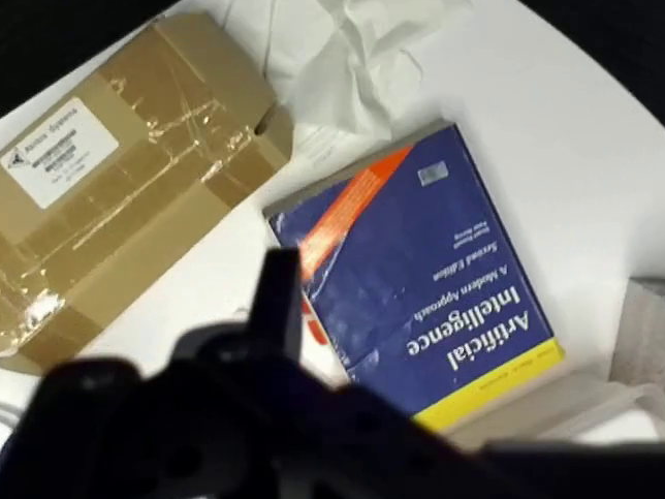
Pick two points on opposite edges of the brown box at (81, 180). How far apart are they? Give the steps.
Real size ≈ 15.1 cm
Edges: (32, 122), (162, 275)
Size in the image = √((162 - 32)² + (275 - 122)²) = 201 px
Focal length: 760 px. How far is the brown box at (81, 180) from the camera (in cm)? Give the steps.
Depth = focal length × real size / size in the image = 760 × 15.1 / 201 = 57.1 cm
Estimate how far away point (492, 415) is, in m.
0.704
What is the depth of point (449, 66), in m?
0.678
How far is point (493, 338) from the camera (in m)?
0.682
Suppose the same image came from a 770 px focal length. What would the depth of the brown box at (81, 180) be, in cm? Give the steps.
Depth = focal length × real size / size in the image = 770 × 15.1 / 201 = 57.8 cm
